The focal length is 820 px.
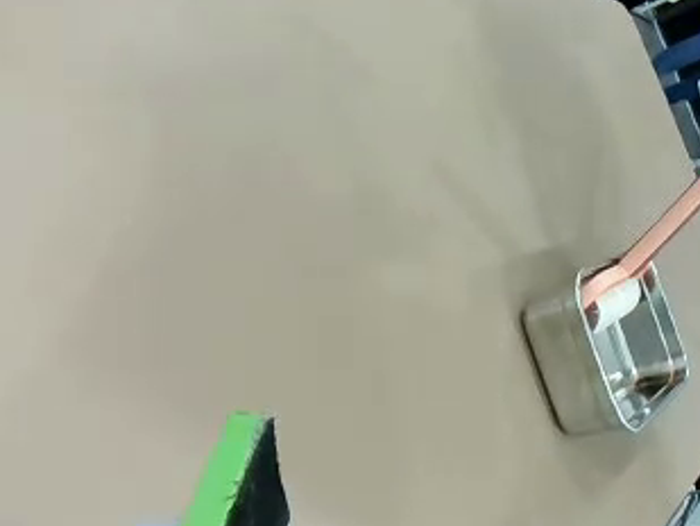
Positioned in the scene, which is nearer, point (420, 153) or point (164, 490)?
point (164, 490)

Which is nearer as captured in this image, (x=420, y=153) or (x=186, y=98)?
(x=186, y=98)

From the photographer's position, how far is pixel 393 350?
0.479m

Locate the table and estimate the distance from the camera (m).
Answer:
(116,146), 0.374 m

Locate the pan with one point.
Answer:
[610, 359]

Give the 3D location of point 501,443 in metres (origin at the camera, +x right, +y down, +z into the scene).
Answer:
(0.097, 0.120, 0.528)

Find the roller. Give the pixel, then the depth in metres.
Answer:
[667, 227], 0.575 metres

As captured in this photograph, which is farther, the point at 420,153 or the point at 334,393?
the point at 420,153

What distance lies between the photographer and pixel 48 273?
32.7 centimetres

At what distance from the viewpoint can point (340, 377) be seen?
43.9cm

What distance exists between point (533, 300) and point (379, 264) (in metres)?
0.179

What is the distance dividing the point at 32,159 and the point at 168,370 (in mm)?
108

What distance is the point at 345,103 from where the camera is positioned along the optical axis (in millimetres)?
520

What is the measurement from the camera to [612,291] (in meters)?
0.609

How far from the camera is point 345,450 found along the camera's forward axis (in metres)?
0.424

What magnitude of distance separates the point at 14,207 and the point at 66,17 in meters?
0.104

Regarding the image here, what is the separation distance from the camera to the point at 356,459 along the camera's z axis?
1.402 ft

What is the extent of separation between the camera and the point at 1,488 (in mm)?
283

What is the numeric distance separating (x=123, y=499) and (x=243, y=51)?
0.848 feet

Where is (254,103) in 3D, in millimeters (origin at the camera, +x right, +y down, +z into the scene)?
(-55, -88, 454)
